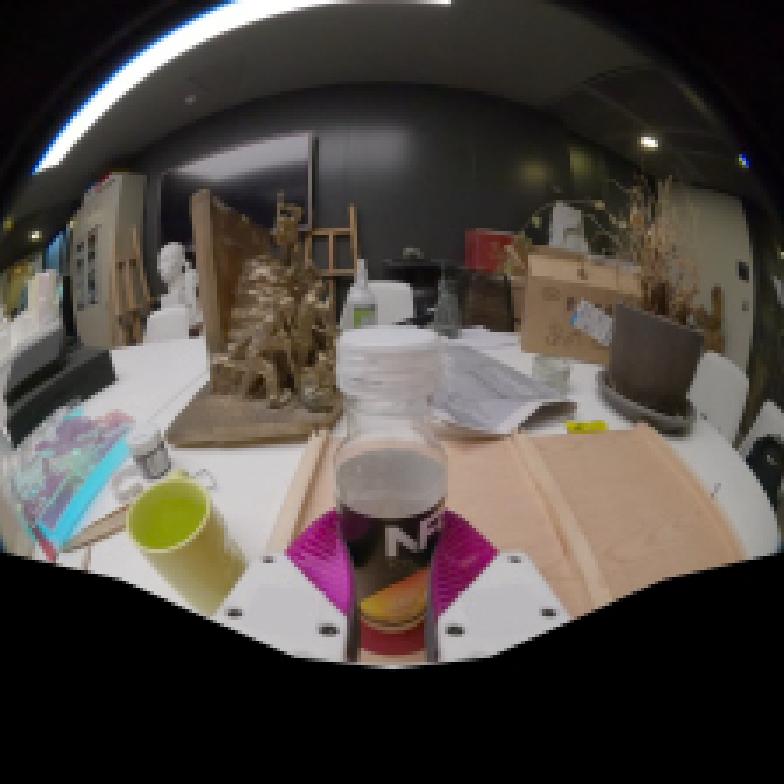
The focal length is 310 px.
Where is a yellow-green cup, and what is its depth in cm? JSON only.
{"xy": [176, 523], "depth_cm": 19.2}
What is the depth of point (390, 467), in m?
0.098
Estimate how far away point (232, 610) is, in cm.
6.1
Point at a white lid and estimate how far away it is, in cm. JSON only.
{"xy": [379, 362], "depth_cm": 9.0}
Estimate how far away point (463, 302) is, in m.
2.056
